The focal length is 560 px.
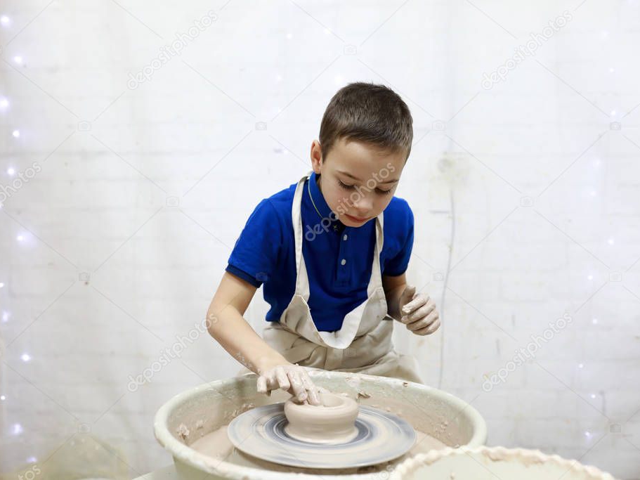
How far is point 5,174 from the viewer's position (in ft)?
6.87

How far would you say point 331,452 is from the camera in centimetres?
102

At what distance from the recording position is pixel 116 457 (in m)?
2.21

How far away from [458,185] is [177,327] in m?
1.20

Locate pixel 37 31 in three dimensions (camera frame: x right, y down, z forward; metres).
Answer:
(-1.05, -0.77, 2.07)

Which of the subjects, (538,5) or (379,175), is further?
(538,5)

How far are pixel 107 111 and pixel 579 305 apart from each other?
1938 mm

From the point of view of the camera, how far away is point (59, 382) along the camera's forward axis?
2.20 m

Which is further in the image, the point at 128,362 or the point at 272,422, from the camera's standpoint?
the point at 128,362

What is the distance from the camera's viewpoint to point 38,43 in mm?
2077

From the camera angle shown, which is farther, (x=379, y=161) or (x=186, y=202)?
(x=186, y=202)

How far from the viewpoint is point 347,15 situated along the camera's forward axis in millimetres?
2056

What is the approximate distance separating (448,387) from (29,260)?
5.58 feet

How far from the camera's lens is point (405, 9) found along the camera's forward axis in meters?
2.06

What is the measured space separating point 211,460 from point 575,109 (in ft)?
6.08

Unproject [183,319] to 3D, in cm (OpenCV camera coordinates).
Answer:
(-52, 31, 215)

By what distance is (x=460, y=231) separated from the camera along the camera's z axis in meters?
2.14

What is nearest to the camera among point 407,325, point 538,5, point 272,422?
point 272,422

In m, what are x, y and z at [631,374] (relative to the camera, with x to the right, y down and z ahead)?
(1.21, 0.52, 2.20)

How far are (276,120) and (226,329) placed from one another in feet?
3.39

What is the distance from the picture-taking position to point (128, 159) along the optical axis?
2105 millimetres

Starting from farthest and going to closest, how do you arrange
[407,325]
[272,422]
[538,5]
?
[538,5] → [407,325] → [272,422]

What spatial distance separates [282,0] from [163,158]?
0.73 metres
